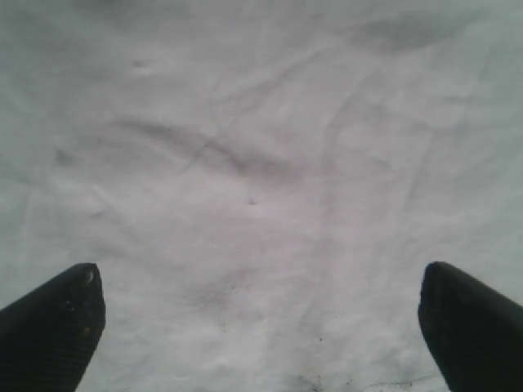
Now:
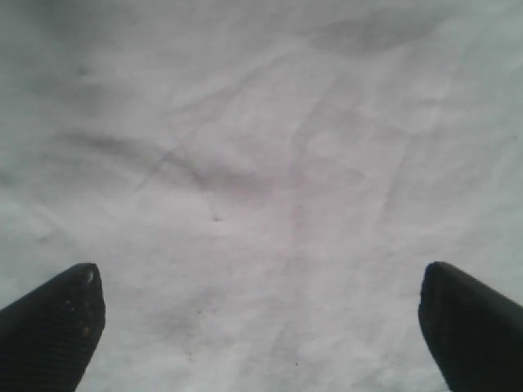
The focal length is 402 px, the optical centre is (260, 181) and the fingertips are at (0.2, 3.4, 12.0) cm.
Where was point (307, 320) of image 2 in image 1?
[332, 299]
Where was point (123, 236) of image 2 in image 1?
[168, 215]
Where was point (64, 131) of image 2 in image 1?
[118, 116]
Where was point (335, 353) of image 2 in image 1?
[356, 331]
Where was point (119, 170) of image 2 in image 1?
[166, 154]
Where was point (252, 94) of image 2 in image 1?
[290, 88]
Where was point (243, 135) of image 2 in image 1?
[280, 126]
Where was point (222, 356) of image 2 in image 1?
[252, 329]
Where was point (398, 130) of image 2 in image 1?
[423, 124]
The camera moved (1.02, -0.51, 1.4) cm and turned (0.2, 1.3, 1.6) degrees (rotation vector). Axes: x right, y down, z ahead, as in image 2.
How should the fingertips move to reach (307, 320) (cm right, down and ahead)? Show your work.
In image 1: (332, 299)
Lens distortion: small
Without the rotation = (332, 299) rotated by (-0.2, -1.3, -1.6) degrees = (326, 298)
Disparity in y = 298 - 320 = -22 px
Pixels from centre = 298 - 181 = 117 px
Depth = (focal length * move down - pixels from centre * move ahead) / disparity = (402 * (-0.51) - 117 * 1.4) / (-22) = (-205.02 - 163.8) / (-22) = -368.82 / (-22) = 16.8 cm
Right of the camera = (x - centre x) * depth / focal length = (307 - 260) * 16.8 / 402 = 2.0 cm
Down from the camera = (y - centre y) * depth / focal length = (320 - 181) * 16.8 / 402 = 5.8 cm
Offset = (right, down, depth) - fingertips = (2.0, 5.8, 16.8) - (0.2, 3.4, 12.0) = (1.8, 2.4, 4.8) cm
Between the fingers? no
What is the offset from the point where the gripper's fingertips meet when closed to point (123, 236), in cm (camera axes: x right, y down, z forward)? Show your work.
In image 1: (168, 215)
Lens distortion: small
Without the rotation = (168, 215) rotated by (-0.2, -1.3, -1.6) degrees = (159, 219)
Disparity in x = 159 - 123 = 36 px
Pixels from centre = 159 - 260 = -101 px
Depth = (focal length * move right - pixels from centre * move ahead) / disparity = (402 * 1.02 - (-101) * 1.4) / 36 = (410.04 - (-141.4)) / 36 = 551.44 / 36 = 15.3 cm
Right of the camera = (x - centre x) * depth / focal length = (123 - 260) * 15.3 / 402 = -5.2 cm
Down from the camera = (y - centre y) * depth / focal length = (236 - 181) * 15.3 / 402 = 2.1 cm
Offset = (right, down, depth) - fingertips = (-5.2, 2.1, 15.3) - (0.2, 3.4, 12.0) = (-5.4, -1.3, 3.3) cm
Between the fingers? no
